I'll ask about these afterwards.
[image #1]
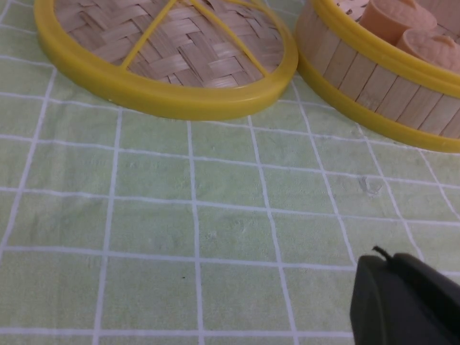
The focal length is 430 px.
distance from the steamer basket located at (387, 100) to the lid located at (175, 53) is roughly 0.167 meters
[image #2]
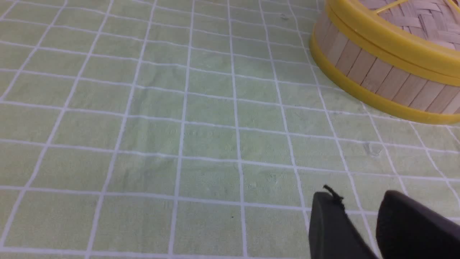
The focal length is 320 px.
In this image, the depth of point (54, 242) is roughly 0.191 meters.
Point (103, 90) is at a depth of 0.287 meters.
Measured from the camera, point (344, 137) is 0.311 meters away.
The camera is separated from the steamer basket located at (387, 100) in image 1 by 0.342 meters.
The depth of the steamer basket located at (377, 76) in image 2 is 0.334 meters.
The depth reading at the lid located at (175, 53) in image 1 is 0.315 meters.
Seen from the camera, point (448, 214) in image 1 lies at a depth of 0.314 meters.
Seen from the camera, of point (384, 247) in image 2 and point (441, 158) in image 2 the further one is point (441, 158) in image 2.
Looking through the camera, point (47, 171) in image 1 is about 0.244 meters away.
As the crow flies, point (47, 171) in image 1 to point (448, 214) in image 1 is 0.269 meters.
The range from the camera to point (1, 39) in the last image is 0.306 meters.
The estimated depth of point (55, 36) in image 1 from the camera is 0.303 meters.
